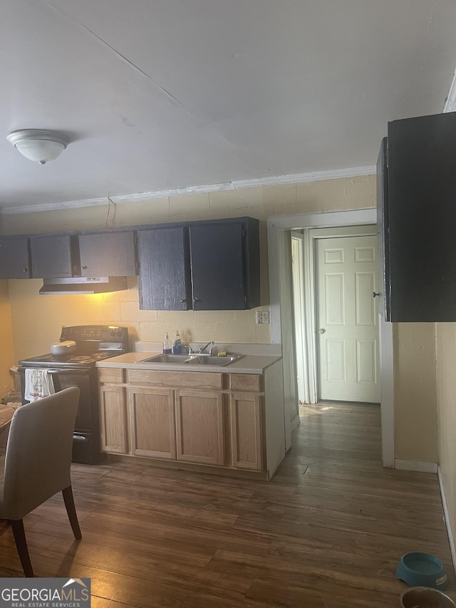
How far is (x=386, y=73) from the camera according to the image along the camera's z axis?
195 cm

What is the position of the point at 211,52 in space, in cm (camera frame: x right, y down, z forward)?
(-6, -93, 172)

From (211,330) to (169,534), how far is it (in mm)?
1822

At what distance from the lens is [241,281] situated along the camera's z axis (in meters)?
3.70

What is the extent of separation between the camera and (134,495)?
338cm

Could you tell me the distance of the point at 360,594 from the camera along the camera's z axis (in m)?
2.25

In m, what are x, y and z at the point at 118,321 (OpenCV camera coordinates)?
(-1.08, 0.18, 4.57)

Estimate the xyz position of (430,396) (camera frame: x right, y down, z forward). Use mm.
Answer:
(1543, 705, 3525)

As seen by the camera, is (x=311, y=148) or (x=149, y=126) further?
(x=311, y=148)

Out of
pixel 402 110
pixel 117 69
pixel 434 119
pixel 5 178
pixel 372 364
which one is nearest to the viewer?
pixel 434 119

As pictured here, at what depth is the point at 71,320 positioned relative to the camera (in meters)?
4.79

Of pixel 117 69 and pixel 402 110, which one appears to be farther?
pixel 402 110

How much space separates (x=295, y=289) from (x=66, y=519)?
3.23 m

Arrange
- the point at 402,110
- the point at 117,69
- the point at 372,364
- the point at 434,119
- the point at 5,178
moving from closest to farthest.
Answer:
the point at 434,119 < the point at 117,69 < the point at 402,110 < the point at 5,178 < the point at 372,364

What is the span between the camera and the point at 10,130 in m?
2.48

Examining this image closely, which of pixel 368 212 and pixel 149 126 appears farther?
pixel 368 212

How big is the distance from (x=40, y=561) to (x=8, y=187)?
2.88m

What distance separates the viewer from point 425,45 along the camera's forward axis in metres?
1.72

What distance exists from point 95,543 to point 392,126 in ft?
8.88

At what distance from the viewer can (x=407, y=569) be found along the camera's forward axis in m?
2.27

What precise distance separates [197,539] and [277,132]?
96.4 inches

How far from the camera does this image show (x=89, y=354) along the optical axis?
14.3 feet

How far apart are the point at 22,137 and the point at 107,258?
5.62 feet
